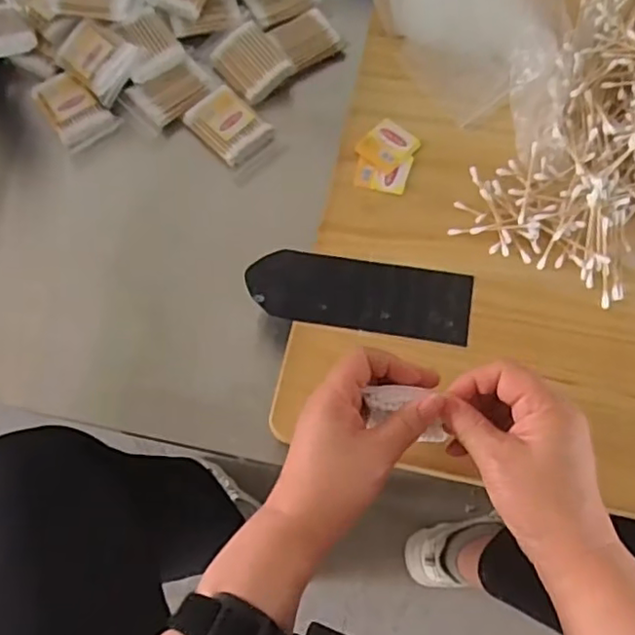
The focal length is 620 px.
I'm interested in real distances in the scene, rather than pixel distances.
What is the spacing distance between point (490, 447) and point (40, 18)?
0.592 m

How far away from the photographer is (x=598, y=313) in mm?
486

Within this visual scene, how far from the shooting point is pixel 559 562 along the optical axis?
1.091ft

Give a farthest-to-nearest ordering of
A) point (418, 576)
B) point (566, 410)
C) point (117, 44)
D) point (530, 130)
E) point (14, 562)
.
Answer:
point (418, 576) > point (117, 44) > point (530, 130) > point (14, 562) > point (566, 410)

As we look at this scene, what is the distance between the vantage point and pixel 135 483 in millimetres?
532

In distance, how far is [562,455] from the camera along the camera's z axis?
0.344m

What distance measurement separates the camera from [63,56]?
1.970 ft

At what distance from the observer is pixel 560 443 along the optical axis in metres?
0.346

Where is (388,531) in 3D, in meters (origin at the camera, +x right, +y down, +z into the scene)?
(0.103, 0.311, 0.896)

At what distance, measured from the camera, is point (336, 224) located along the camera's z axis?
0.516 m

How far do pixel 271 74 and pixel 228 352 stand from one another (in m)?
0.275

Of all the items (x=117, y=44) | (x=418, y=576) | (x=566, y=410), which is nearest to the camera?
(x=566, y=410)

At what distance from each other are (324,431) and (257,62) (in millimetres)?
408

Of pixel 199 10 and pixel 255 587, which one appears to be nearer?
pixel 255 587

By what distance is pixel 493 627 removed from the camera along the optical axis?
835 millimetres

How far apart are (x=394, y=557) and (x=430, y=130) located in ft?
2.023

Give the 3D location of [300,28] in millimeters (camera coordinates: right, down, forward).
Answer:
(-17, -296, 632)

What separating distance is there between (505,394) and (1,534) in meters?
0.381

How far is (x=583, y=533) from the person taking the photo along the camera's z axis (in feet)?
1.082

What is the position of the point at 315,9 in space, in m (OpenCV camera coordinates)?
(-0.003, -0.320, 0.640)

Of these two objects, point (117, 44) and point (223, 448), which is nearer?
point (223, 448)

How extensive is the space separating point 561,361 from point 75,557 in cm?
40.6
